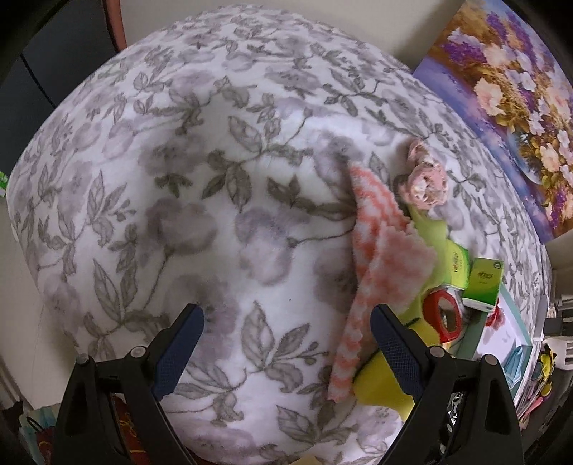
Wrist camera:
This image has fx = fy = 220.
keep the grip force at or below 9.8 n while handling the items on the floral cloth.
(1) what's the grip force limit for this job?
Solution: 9.8 n
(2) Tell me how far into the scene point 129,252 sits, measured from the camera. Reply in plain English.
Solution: 15.5 cm.
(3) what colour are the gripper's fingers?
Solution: black
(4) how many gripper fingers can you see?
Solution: there are two gripper fingers.
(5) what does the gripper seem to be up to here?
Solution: picking up items from a pile
